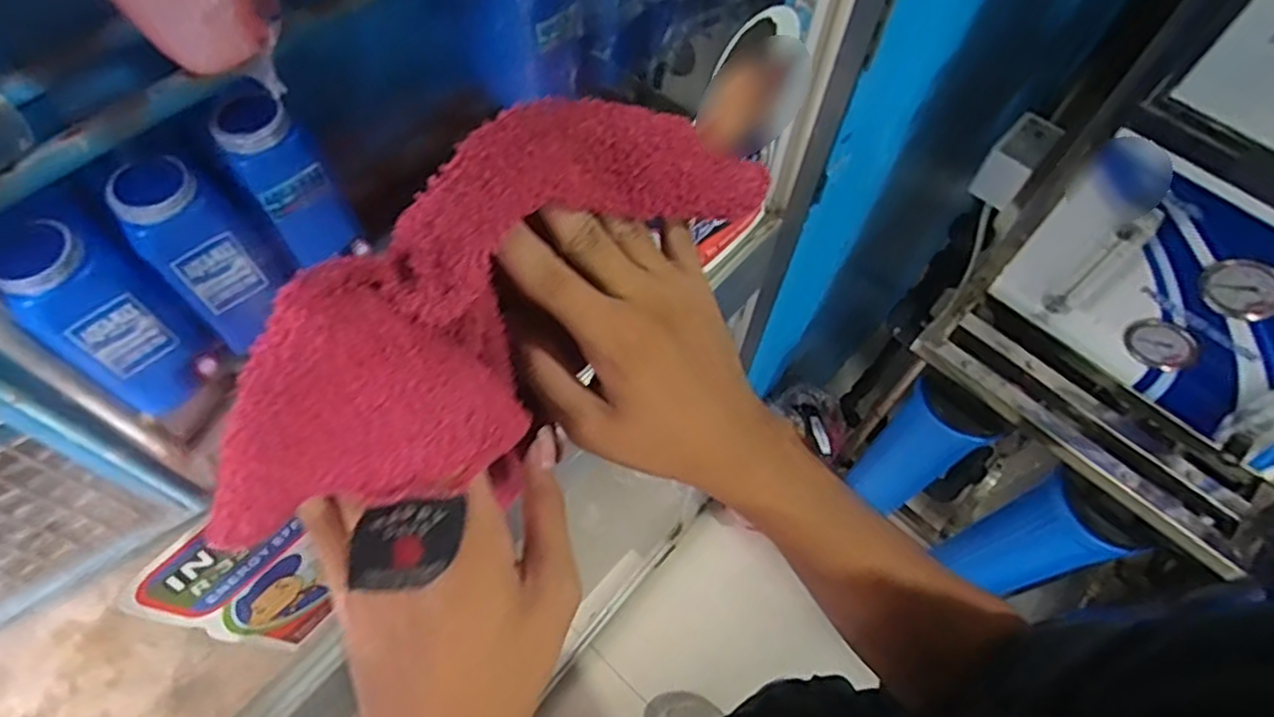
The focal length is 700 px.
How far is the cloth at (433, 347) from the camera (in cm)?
25.4
